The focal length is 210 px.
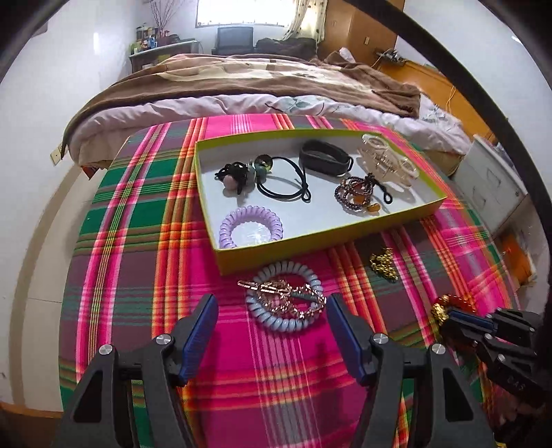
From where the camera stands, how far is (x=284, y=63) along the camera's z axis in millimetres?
1255

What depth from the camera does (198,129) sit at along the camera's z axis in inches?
11.39

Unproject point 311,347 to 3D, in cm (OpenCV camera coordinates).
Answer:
(2.5, 7.2, 13.0)

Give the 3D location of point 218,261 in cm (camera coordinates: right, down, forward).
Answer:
(-3.6, 1.3, 13.6)

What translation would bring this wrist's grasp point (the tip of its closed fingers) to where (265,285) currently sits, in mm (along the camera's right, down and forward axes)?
(-5, -4, 12)

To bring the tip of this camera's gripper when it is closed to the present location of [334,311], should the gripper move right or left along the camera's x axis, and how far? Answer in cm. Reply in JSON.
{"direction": "right", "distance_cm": 3.2}

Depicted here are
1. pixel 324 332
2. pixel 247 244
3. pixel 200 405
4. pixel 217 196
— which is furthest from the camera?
pixel 217 196

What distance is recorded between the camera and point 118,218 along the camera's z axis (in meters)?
0.174

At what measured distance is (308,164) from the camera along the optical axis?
233 millimetres

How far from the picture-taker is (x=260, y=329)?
0.134 metres

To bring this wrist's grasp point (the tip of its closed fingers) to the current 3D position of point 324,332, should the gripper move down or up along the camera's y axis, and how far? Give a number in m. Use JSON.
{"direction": "down", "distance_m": 0.029}

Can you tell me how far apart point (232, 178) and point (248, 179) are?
0.054 feet

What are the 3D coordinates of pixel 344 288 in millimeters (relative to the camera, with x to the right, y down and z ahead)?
(56, 37, 158)

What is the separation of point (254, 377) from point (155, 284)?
0.099m

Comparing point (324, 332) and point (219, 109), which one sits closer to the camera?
point (324, 332)

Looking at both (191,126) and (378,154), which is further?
(191,126)

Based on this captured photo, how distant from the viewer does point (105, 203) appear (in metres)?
0.184

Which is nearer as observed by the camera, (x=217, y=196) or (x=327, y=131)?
(x=217, y=196)

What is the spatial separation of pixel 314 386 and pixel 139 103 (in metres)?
0.764

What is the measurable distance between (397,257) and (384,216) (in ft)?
0.159

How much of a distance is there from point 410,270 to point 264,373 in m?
0.159

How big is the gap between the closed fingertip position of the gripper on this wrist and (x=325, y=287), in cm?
4.9

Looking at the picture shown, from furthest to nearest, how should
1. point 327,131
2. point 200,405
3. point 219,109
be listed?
point 219,109
point 327,131
point 200,405

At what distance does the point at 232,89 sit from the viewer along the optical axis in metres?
0.549

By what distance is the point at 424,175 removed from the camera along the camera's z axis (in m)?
0.229

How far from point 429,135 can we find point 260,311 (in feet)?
3.366

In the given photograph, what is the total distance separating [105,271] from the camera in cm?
14.0
